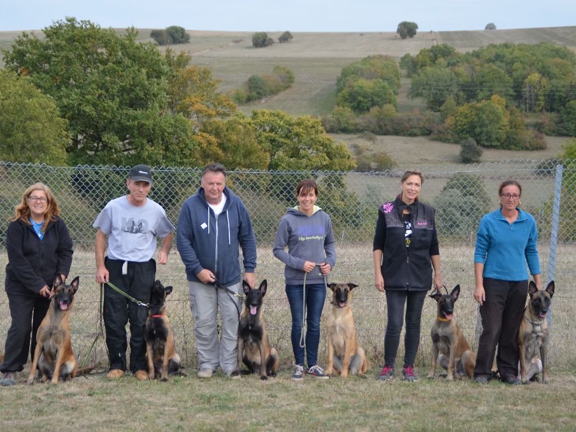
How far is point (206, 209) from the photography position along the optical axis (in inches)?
226

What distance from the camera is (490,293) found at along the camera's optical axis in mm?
5733

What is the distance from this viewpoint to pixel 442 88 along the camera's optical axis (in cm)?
6375

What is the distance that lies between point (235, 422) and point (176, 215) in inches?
158

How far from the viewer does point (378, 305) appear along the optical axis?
28.2ft

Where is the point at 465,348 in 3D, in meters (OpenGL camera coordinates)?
(1.72, -1.28, -6.06)

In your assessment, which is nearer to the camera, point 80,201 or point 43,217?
point 43,217

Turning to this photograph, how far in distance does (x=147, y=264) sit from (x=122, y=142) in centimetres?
2809

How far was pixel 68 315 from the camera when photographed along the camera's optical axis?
18.6 ft

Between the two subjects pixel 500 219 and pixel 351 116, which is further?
pixel 351 116

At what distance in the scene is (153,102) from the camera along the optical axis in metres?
32.7

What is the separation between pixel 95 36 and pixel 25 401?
30.2m

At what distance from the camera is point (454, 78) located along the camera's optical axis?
64.1 metres

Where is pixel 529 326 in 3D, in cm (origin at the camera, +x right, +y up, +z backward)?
(225, -103, -584)

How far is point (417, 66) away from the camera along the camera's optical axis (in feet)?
240

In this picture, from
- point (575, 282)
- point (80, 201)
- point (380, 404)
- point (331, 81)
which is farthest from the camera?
point (331, 81)

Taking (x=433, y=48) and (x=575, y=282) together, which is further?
(x=433, y=48)

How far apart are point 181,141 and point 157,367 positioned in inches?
1127

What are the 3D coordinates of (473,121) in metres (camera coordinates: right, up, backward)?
(15.98, 8.17, -54.07)

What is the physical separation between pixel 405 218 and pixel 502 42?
8022 cm

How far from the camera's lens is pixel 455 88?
63431mm

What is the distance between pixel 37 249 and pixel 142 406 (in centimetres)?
171

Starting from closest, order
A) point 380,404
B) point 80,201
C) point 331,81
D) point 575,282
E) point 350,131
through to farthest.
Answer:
point 380,404 → point 80,201 → point 575,282 → point 350,131 → point 331,81
